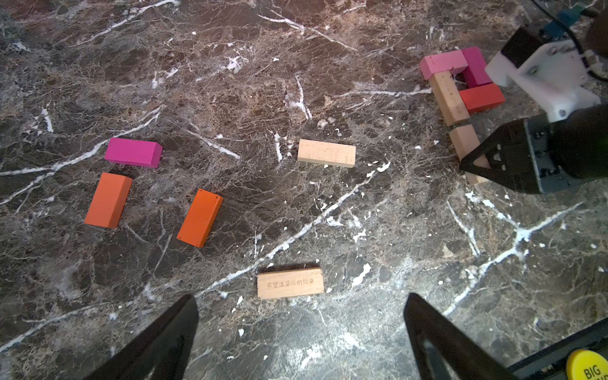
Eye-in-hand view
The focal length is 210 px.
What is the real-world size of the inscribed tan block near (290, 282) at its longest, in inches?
That's around 2.9 in.
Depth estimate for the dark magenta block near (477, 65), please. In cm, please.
Estimated at 31.6 cm.
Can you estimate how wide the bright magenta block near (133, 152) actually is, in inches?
I'd put it at 1.2 in.
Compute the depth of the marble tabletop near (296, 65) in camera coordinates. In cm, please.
Roughly 32.5 cm.
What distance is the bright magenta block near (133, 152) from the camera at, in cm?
27.2 cm.
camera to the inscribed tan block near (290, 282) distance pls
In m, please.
The inscribed tan block near (290, 282) sits about 0.241 m away.
